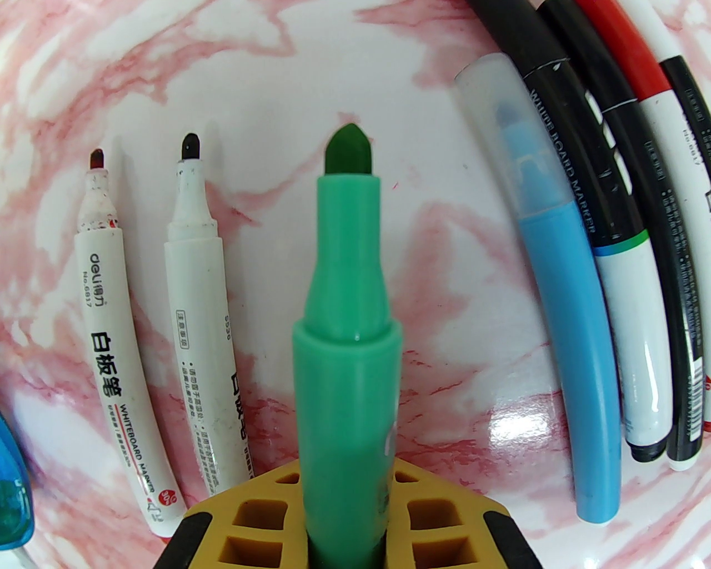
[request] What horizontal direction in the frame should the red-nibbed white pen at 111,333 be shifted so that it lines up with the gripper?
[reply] right
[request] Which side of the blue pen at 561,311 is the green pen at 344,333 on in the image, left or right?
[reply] left
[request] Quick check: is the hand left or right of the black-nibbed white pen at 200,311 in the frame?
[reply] right
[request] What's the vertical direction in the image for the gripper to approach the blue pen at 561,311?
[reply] up
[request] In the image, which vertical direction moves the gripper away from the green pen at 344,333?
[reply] down
